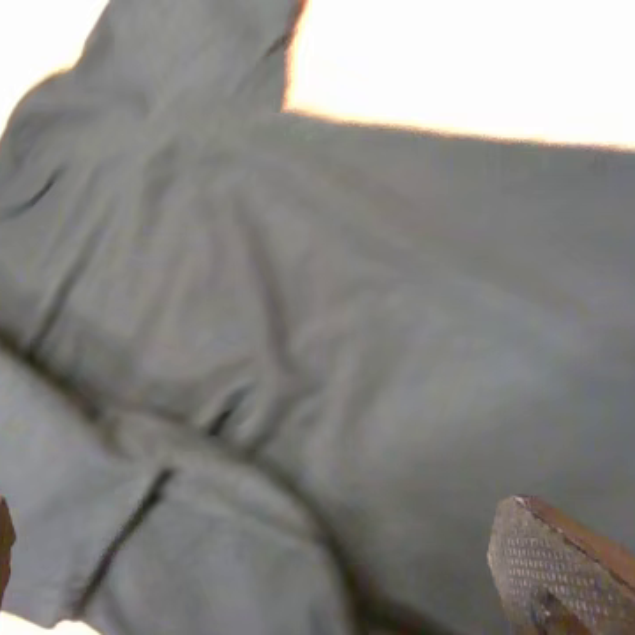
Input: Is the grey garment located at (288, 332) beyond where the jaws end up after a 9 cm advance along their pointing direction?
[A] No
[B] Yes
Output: B
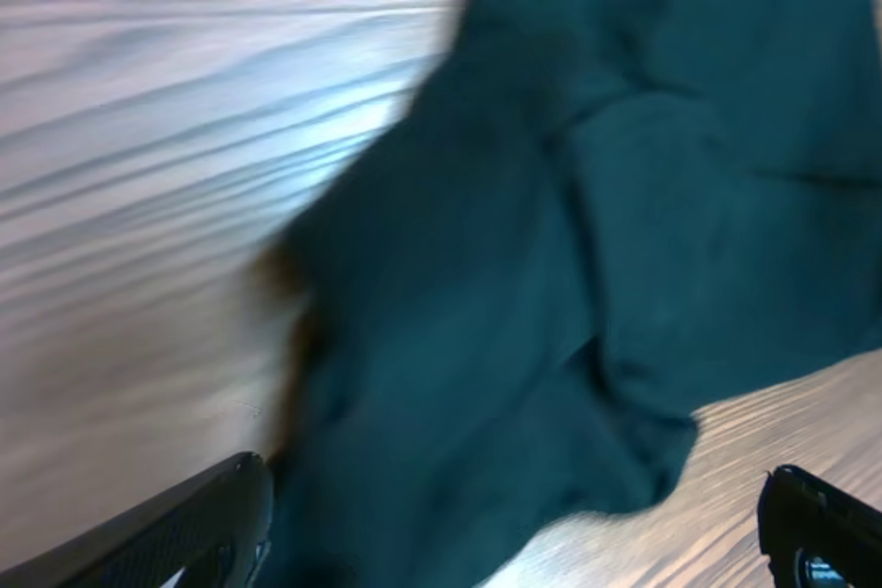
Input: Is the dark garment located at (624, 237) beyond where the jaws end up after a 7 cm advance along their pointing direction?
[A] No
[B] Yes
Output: B
